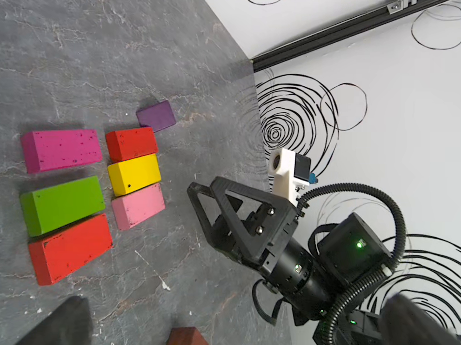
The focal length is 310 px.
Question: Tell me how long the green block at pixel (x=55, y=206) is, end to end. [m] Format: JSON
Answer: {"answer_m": 0.059}

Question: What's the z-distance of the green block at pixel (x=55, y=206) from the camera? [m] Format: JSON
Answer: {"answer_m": 0.233}

